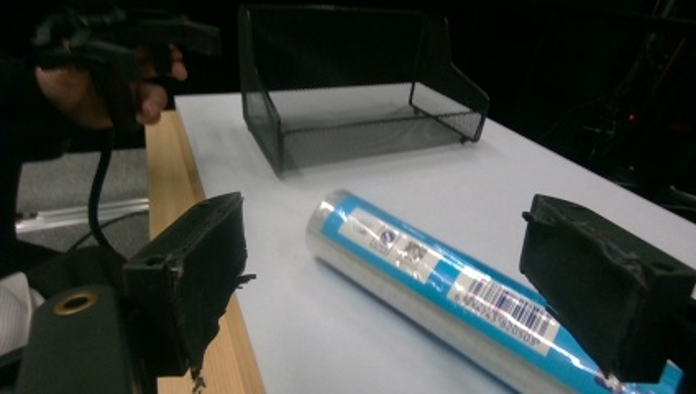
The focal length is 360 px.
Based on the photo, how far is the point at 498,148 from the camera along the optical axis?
541mm

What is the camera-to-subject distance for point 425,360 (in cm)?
24.2

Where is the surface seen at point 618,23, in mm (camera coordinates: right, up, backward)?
(1078, 689, -1411)

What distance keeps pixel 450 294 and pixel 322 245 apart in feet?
0.337

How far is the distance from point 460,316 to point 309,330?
4.10 inches

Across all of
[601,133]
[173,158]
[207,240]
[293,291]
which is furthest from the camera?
[601,133]

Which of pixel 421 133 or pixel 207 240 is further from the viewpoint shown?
pixel 421 133

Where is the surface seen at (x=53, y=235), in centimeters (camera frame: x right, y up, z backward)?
(-99.3, -13.2, -119.5)

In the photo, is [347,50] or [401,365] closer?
[401,365]

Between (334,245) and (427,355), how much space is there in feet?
0.332

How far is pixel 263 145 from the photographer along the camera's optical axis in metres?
0.450

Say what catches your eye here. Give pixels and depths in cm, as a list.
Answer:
- blue tube (444, 284): 22.9 cm

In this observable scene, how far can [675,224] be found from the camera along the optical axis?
0.414 m

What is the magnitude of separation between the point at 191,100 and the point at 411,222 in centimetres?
42.1

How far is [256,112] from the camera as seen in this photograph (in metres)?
0.443

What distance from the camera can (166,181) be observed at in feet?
1.293

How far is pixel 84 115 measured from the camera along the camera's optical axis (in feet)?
1.111

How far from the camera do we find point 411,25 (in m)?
0.555
